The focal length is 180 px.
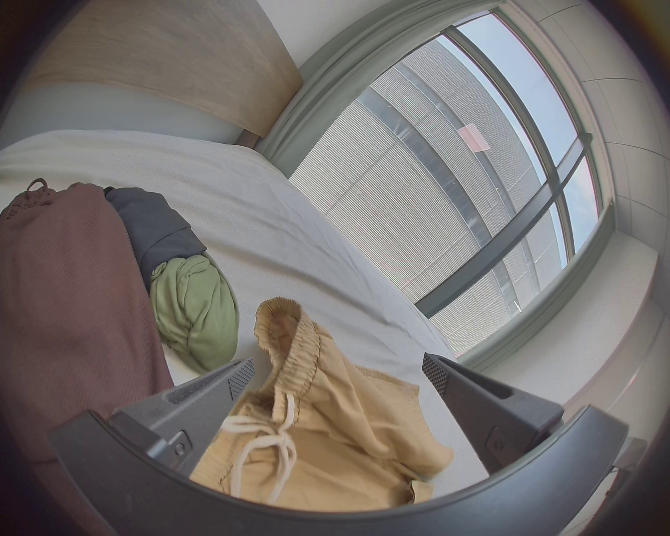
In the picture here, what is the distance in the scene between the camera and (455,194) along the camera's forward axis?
3.376 ft

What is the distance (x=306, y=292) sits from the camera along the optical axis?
0.368 metres

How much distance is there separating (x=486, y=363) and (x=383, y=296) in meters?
1.562

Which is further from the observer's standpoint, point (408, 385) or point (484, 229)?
point (484, 229)

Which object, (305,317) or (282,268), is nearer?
(305,317)

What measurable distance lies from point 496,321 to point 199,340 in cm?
205.5

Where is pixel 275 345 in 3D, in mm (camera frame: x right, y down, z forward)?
(-59, 76, 166)

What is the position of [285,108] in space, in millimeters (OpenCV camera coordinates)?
(-261, -860, 756)

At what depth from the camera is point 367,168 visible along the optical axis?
1.013 m

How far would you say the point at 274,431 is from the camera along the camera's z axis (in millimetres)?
117

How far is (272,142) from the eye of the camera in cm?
84.3

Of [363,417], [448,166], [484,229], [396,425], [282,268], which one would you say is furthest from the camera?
[484,229]

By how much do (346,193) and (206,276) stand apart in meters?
1.047

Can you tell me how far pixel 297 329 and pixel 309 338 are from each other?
14mm

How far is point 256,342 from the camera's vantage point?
0.215 meters

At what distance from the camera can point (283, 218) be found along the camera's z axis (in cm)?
53.3

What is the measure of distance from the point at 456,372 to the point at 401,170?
1199mm

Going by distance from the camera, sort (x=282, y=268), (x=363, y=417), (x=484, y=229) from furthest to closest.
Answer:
(x=484, y=229) > (x=282, y=268) > (x=363, y=417)

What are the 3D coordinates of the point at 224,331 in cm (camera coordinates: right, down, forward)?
(-11.4, 6.5, 16.5)

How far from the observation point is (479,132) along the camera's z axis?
0.823 metres

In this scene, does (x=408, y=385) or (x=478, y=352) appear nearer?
(x=408, y=385)

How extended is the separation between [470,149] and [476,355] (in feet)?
5.491

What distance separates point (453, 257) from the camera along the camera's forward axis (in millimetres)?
1215
